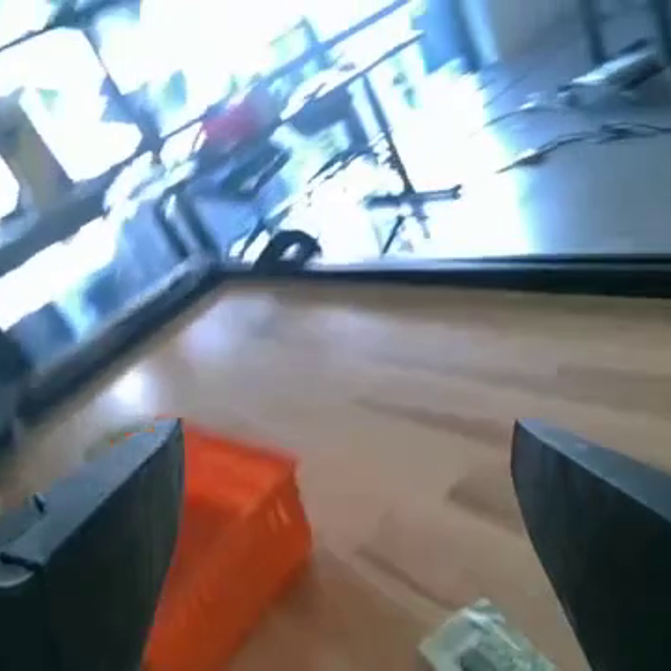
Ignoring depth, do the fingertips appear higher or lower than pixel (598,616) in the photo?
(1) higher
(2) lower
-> (1)
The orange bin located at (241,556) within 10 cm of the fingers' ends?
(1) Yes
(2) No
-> (2)
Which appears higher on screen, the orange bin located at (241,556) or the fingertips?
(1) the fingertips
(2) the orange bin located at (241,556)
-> (1)
